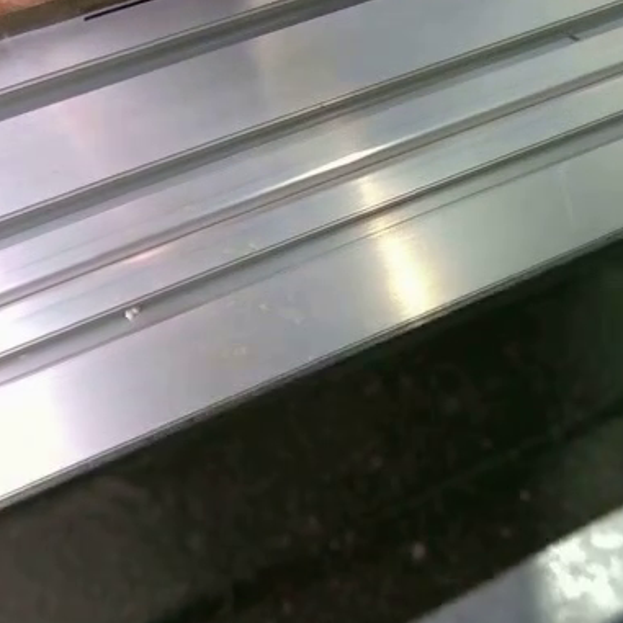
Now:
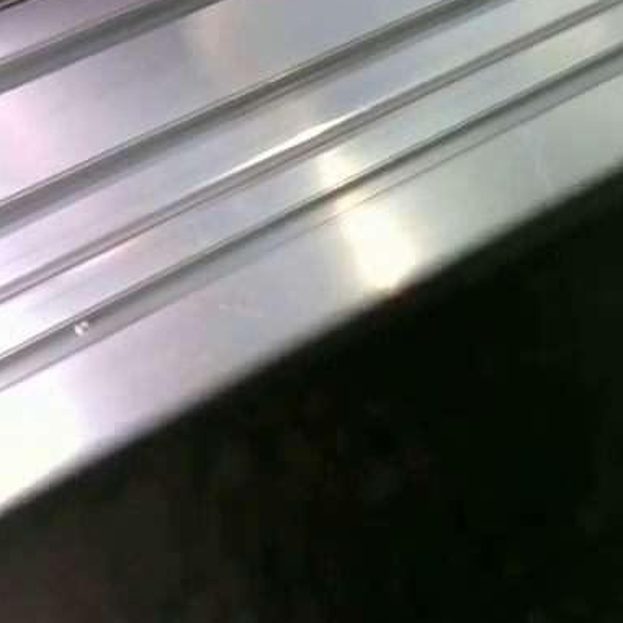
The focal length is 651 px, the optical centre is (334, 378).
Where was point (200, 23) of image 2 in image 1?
[262, 46]
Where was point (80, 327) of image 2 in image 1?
[131, 313]
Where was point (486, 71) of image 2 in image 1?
[530, 111]
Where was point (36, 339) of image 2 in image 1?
[87, 319]
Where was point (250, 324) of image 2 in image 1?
[282, 327]
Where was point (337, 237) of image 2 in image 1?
[371, 254]
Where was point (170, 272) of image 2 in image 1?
[214, 271]
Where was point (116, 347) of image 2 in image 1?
[158, 334]
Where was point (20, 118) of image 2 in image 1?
[95, 118]
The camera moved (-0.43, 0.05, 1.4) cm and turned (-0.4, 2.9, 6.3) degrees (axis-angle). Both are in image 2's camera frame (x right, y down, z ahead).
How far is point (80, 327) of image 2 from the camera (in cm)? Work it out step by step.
In image 1: (131, 313)
Lens distortion: small
Corrected for the turn = (131, 313) rotated by (0.4, -2.9, -6.3) degrees = (88, 332)
Parallax in x = 88 - 80 = 8 px, too small to triangulate
Depth by eye: about 18.4 cm
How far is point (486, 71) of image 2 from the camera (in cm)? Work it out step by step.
In image 1: (530, 111)
Lens distortion: small
Corrected for the turn = (530, 111) rotated by (0.4, -2.9, -6.3) degrees = (465, 91)
Parallax in x = 465 - 486 = -21 px
Pixels from centre = 465 - 334 = 131 px
Depth = (focal length * move right - pixels from centre * move ahead) / parallax = (651 * (-0.43) - 131 * 1.4) / (-21) = (-279.93 - 183.4) / (-21) = -463.33 / (-21) = 22.1 cm
